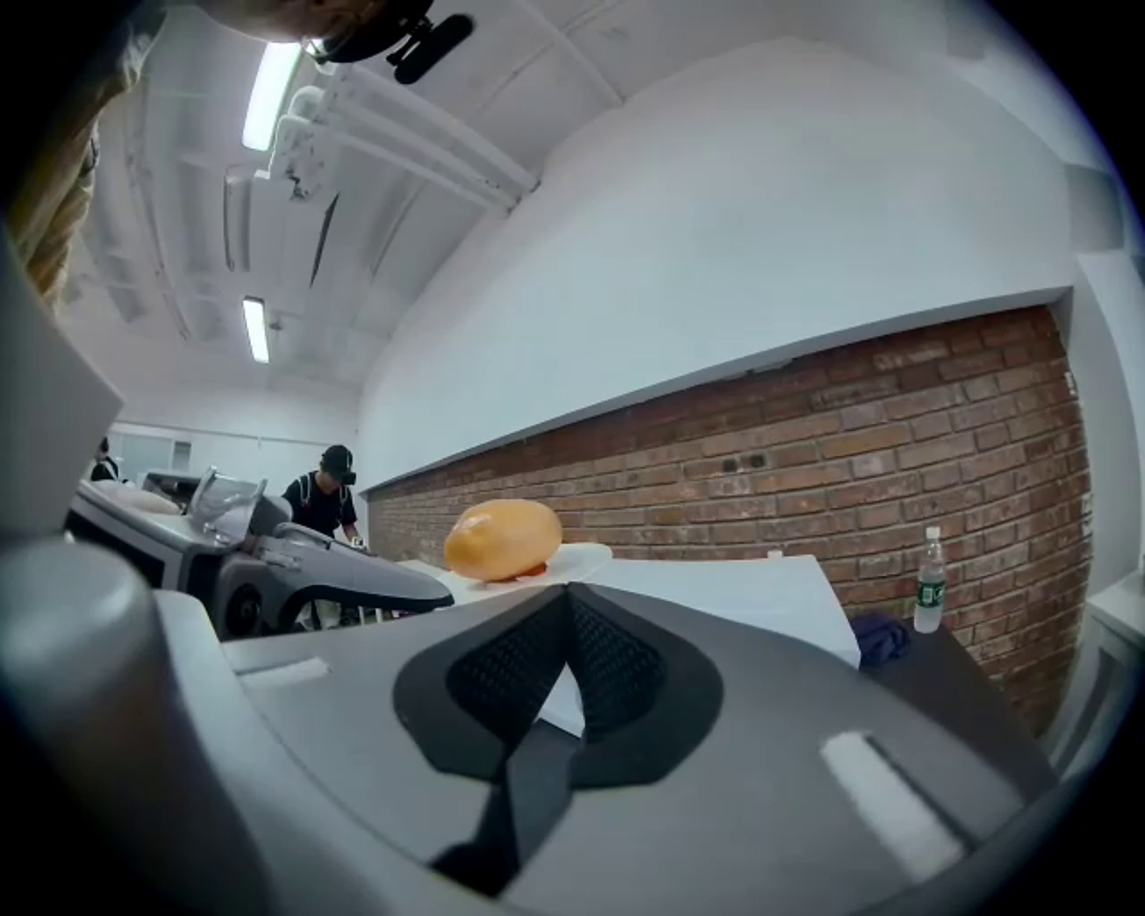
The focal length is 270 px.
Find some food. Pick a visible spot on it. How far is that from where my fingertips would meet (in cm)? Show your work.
Where the fingertips would meet: pixel (555, 578), depth ≈ 10.7 cm
Food: pixel (503, 537), depth ≈ 18.2 cm
Forward = object depth - fingertip depth = 18.2 - 10.7 = 7.5 cm
Right of the fingertips ≈ -4.2 cm
Down from the fingertips ≈ 0.7 cm
Total distance = sqrt(forward^2 + right^2 + down^2) = sqrt(7.5^2 + (-4.2)^2 + 0.7^2) = 8.6 cm
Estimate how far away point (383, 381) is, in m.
2.494
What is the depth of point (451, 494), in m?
1.557
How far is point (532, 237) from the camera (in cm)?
106.4
